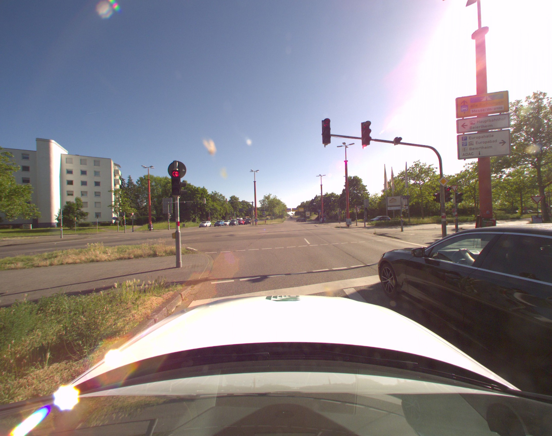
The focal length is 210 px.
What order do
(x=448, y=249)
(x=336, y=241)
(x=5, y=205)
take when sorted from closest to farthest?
1. (x=448, y=249)
2. (x=336, y=241)
3. (x=5, y=205)

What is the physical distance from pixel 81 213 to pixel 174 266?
177 ft

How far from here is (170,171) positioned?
6983 millimetres

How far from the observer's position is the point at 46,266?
25.9 ft

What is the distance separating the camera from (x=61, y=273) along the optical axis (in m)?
6.65

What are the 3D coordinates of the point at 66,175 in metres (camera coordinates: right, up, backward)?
(-54.22, 10.25, -52.39)

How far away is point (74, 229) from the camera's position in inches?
1731

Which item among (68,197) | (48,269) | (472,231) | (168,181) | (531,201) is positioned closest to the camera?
(472,231)

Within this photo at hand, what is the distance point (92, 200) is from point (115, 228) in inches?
630

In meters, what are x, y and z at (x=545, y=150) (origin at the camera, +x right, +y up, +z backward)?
(26.00, 6.39, -20.23)

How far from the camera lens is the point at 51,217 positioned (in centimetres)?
4804

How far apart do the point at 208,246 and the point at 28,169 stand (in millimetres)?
68414

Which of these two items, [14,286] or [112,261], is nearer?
[14,286]

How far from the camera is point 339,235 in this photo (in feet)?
55.5

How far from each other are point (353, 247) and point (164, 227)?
53.0 meters

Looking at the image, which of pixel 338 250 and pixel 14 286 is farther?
pixel 338 250

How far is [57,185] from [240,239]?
6234cm

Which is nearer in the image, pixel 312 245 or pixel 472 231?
pixel 472 231

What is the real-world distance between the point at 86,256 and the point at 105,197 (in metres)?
62.2

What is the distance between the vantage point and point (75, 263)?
319 inches

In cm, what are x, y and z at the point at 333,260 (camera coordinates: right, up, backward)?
(193, -156, -740)

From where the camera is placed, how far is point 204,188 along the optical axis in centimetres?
6670

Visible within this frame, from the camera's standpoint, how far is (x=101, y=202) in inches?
2202
